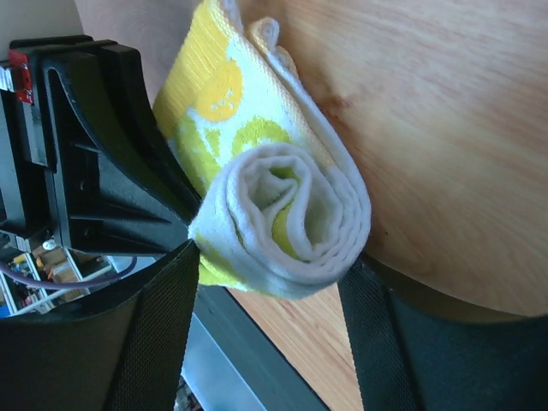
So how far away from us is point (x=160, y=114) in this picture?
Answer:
Around 17.2 cm
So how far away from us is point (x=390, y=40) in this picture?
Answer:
Around 9.4 cm
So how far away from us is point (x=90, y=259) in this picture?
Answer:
Around 458.5 cm
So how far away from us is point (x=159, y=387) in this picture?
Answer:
Around 9.6 cm
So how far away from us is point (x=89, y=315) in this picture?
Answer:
Around 6.7 cm
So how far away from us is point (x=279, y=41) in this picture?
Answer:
Around 12.7 cm
